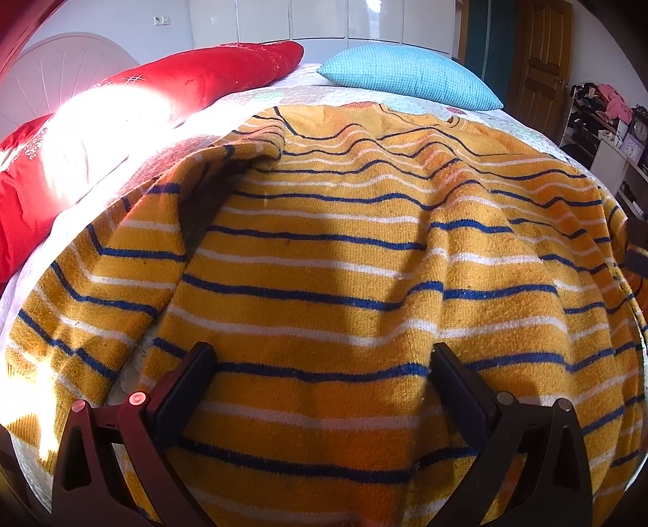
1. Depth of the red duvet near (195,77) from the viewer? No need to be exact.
13 inches.
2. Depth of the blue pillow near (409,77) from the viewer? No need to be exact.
15 inches.
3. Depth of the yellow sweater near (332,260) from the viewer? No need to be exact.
5 inches.
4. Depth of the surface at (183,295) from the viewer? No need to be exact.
5 inches.
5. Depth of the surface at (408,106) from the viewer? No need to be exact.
14 inches.
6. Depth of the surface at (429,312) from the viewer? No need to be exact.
4 inches.
